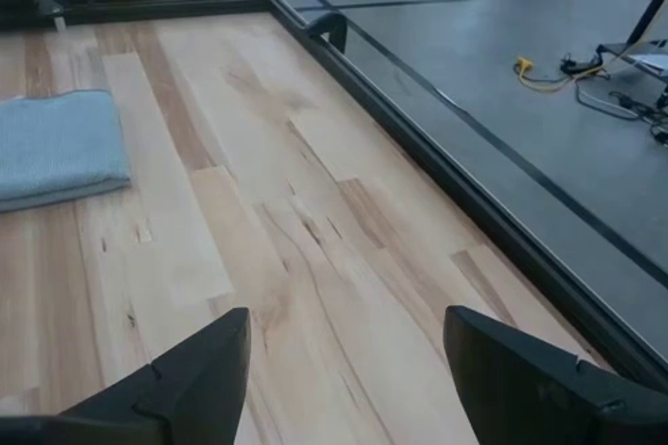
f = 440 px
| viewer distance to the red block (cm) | not visible |
